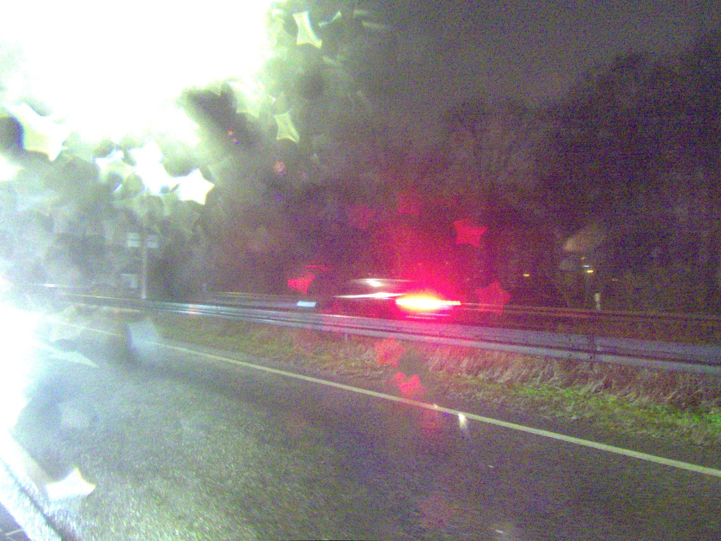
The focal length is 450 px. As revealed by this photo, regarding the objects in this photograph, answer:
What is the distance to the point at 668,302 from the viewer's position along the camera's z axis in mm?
16684

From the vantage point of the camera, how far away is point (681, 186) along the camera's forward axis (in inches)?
962

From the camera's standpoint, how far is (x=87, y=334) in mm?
10973

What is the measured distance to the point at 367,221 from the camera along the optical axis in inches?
1027

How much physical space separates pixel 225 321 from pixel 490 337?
664cm

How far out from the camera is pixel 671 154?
76.0 ft

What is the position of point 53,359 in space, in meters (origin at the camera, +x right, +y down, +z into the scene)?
(-5.34, 1.52, 7.53)

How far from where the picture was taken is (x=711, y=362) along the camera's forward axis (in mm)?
4699

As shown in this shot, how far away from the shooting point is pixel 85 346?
899 centimetres

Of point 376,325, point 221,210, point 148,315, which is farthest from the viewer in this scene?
point 221,210

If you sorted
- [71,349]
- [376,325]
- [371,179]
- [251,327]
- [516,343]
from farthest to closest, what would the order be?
1. [371,179]
2. [251,327]
3. [71,349]
4. [376,325]
5. [516,343]

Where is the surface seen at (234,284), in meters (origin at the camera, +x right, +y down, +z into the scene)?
(-10.67, 1.18, 37.45)

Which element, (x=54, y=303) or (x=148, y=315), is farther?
(x=54, y=303)

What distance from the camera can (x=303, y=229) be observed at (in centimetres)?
5619

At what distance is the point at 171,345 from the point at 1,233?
35010mm

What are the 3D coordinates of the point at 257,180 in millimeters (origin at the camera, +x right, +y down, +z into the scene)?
(-9069, -7655, 38940)

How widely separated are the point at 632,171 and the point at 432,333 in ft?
87.3

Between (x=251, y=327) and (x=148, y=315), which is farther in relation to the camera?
(x=148, y=315)

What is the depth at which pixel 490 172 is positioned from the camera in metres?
42.6

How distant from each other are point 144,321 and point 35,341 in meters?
3.60

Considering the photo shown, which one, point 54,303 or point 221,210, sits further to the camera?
point 221,210

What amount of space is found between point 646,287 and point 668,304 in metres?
0.86

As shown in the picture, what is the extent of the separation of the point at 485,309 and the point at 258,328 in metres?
5.04
